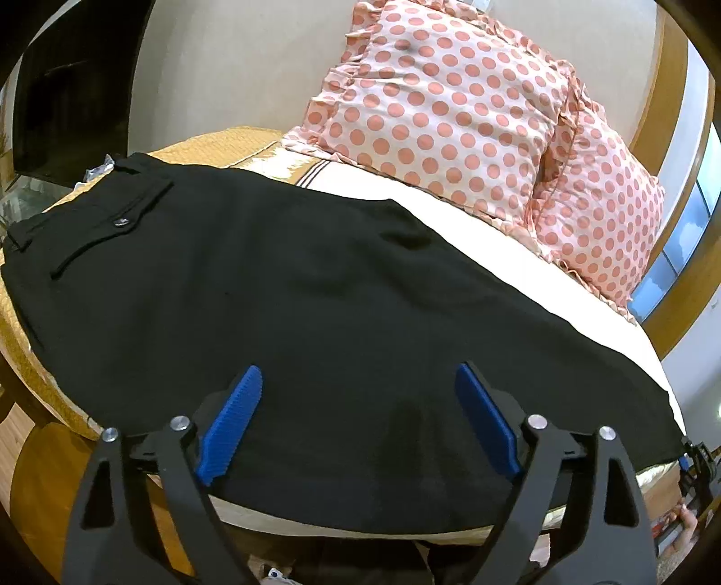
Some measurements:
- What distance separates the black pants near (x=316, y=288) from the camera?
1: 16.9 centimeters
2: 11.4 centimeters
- 1
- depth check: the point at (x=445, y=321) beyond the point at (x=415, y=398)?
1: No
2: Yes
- 2
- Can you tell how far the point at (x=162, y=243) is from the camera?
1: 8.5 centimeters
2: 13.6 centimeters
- 2
